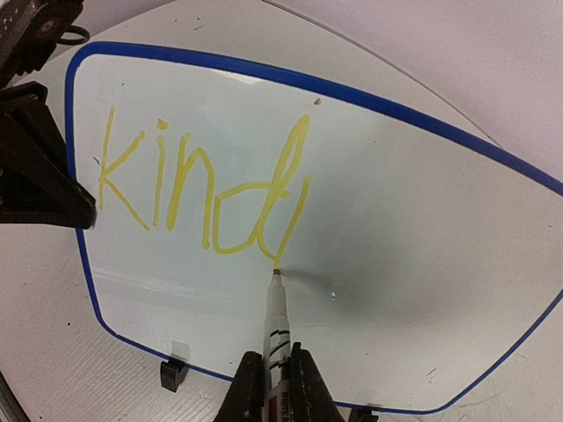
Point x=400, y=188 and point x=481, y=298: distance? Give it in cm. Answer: ~8.5 centimeters
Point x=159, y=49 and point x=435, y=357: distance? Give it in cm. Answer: ~22.2 centimeters
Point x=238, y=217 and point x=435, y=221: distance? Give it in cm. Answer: ~8.4 centimeters
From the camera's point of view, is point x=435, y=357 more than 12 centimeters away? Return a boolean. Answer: True
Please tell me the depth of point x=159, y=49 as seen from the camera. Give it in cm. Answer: ~10.1 centimeters
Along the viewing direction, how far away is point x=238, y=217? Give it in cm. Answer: ~13.1 centimeters
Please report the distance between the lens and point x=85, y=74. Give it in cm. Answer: ~10.8 centimeters
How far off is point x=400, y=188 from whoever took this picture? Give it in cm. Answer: ~11.2 centimeters
